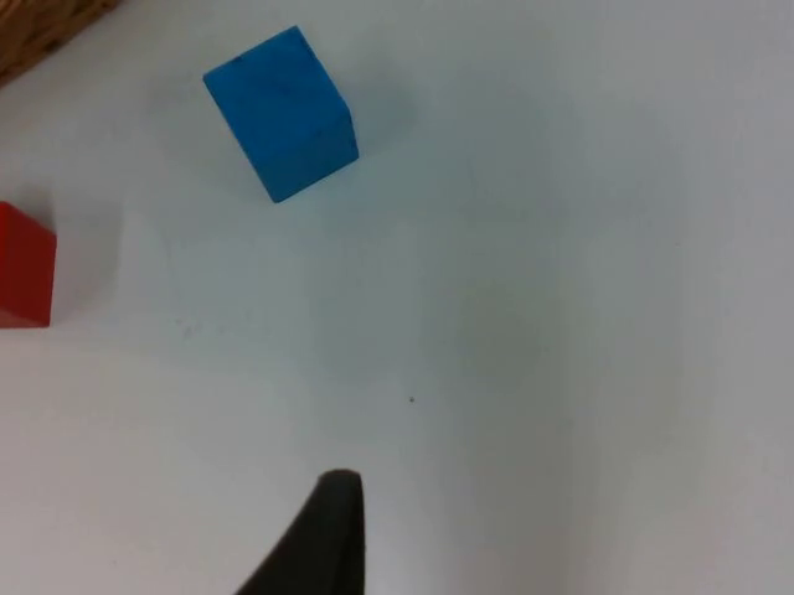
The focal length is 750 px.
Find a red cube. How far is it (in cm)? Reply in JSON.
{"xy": [29, 242], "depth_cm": 35.2}
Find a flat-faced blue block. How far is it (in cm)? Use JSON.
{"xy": [285, 110], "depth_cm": 33.9}
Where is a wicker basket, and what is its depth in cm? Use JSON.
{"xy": [34, 25], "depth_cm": 36.7}
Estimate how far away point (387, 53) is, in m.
0.398
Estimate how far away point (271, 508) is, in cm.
34.6
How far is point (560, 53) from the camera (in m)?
0.394
